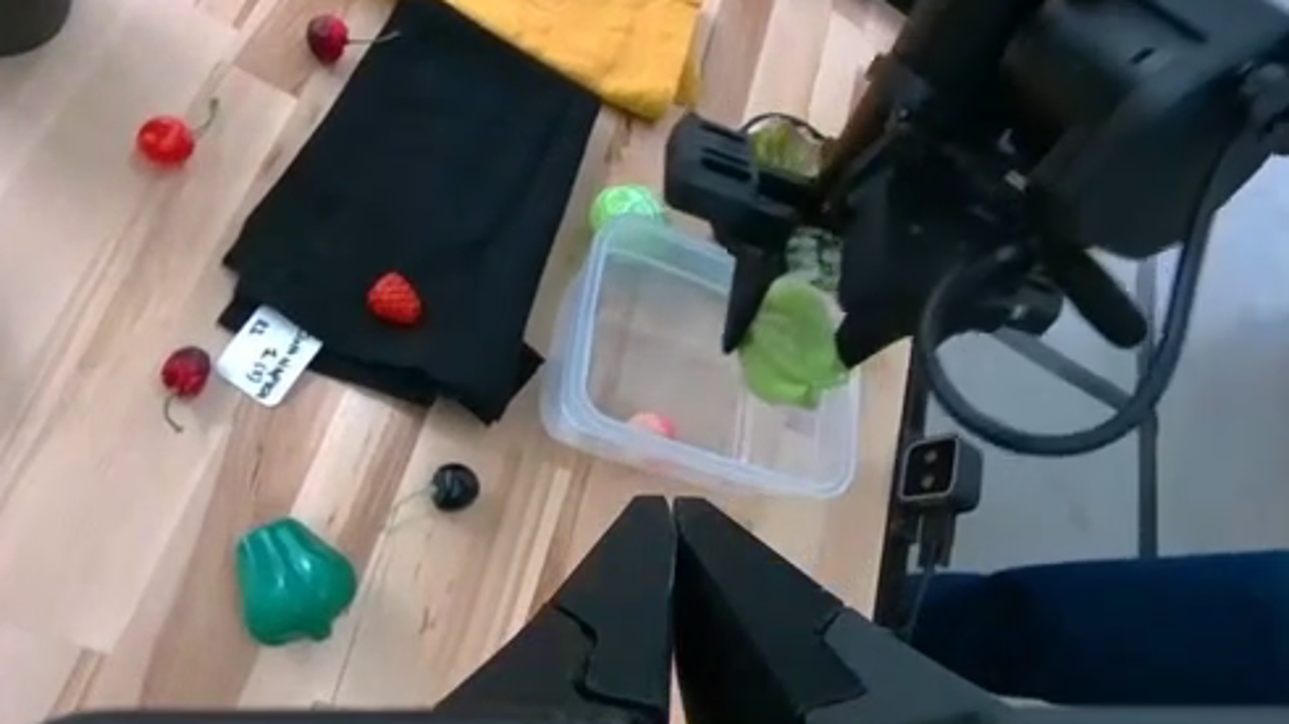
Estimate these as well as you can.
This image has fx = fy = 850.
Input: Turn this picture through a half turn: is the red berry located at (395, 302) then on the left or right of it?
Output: right
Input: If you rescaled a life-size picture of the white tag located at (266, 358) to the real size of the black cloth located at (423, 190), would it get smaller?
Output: no
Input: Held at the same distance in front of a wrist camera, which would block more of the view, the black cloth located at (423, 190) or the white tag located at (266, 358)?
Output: the black cloth
